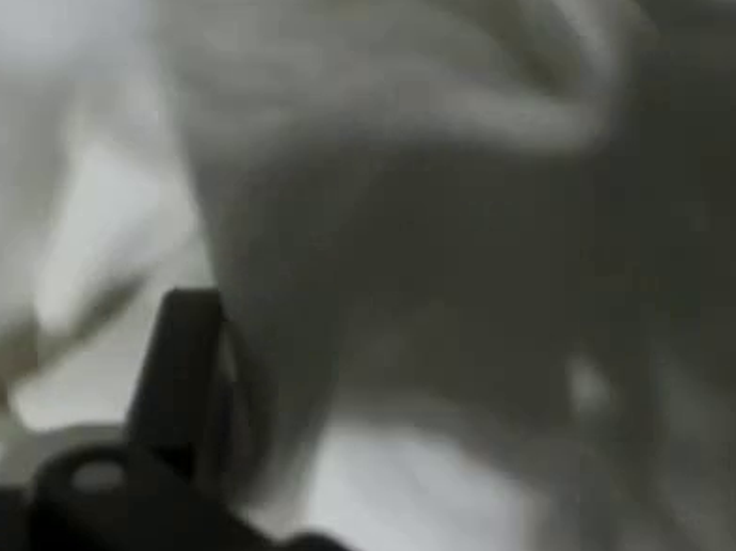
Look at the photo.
Tell which is farther away: point [215, 506] or point [166, 271]. -> Point [166, 271].
Along the viewing direction, how far away is point [177, 414]? No need to be exact. -> ~13 centimeters.
Point [166, 348] is how far from the camera? No need to be exact. -> ~14 centimeters.
